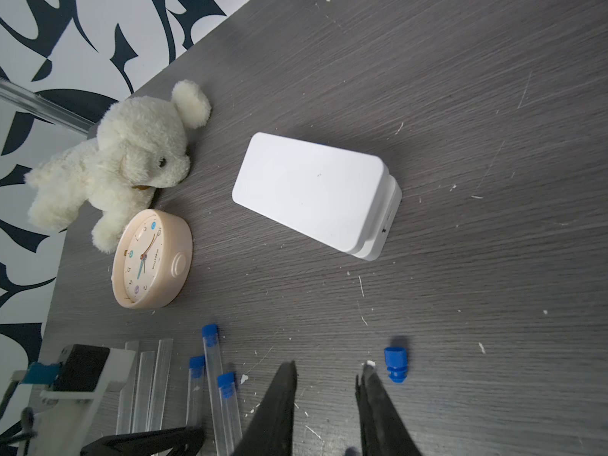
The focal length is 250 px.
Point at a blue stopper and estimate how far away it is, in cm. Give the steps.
Position in the image: (397, 358)
Edges: (395, 347), (397, 382)
Size in the image = sqrt((397 - 395)^2 + (382 - 347)^2) = 35 px
Real size ≈ 2.4 cm
Depth = focal length * real size / size in the image = 250 * 2.4 / 35 = 17.1 cm
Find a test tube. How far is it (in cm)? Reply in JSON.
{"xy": [222, 433], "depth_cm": 25.4}
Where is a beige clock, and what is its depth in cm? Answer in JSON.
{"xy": [151, 266], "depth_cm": 32.1}
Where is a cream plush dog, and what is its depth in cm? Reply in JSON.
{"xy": [113, 170], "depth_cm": 30.1}
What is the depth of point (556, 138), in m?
0.174
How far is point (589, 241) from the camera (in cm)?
15.5
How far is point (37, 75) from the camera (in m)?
0.564
